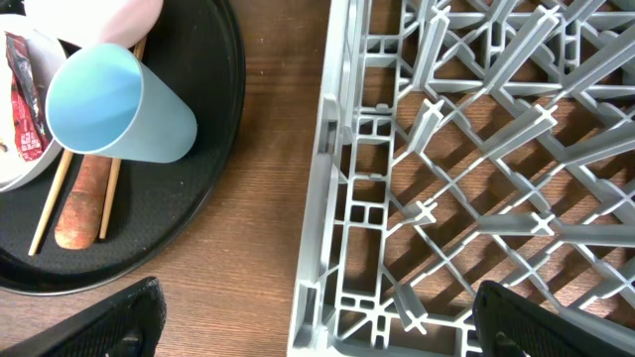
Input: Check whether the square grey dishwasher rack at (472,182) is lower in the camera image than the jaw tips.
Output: No
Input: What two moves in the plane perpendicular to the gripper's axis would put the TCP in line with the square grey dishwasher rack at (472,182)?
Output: Right 12 cm / down 3 cm
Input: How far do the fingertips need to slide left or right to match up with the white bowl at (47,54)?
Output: Left 27 cm
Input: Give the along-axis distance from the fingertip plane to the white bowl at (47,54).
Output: 27 cm
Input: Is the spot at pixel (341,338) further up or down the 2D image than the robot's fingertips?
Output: Down
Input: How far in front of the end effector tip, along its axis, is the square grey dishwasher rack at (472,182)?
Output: 15 cm
